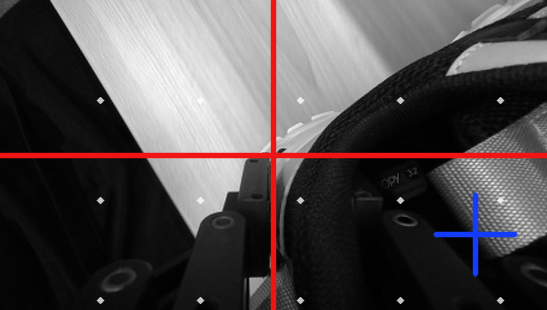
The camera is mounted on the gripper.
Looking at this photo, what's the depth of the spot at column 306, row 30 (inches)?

about 7.3 inches

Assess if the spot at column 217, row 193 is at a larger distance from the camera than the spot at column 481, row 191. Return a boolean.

true

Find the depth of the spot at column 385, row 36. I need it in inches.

about 7.2 inches

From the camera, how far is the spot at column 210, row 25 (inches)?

about 7.5 inches

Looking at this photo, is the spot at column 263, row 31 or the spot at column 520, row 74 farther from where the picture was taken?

the spot at column 263, row 31

